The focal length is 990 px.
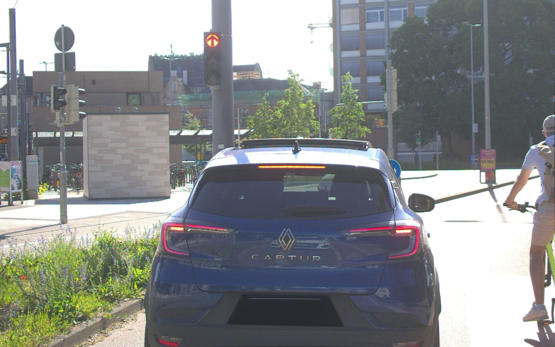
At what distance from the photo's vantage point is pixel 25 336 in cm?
712

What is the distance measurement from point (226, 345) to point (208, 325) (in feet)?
0.66

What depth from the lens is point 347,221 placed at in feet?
18.1

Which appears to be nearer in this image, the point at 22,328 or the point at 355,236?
the point at 355,236

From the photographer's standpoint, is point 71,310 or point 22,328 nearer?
point 22,328

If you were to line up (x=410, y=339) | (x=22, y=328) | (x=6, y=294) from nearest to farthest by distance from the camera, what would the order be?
(x=410, y=339)
(x=22, y=328)
(x=6, y=294)

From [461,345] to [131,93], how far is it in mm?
64128

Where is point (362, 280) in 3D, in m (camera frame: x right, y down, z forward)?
(0.49, 0.61, 5.54)

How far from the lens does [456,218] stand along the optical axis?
2152 centimetres

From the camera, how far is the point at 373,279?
5528 millimetres

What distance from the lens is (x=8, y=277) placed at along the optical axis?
965cm

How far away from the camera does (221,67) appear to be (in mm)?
14702

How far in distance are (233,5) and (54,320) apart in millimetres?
8036

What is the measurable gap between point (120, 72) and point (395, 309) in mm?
66311

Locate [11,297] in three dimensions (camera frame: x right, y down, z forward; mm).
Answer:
(-2282, 1097, 8565)

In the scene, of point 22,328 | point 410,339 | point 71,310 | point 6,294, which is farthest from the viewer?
point 6,294

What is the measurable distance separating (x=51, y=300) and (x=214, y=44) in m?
6.55

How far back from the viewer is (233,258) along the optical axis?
559 centimetres

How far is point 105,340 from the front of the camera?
7.93 meters

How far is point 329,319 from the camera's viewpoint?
5.53 m

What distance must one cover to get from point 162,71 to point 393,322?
66490 millimetres

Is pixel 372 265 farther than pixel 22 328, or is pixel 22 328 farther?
pixel 22 328

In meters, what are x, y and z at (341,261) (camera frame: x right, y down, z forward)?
(0.37, 0.51, 5.54)
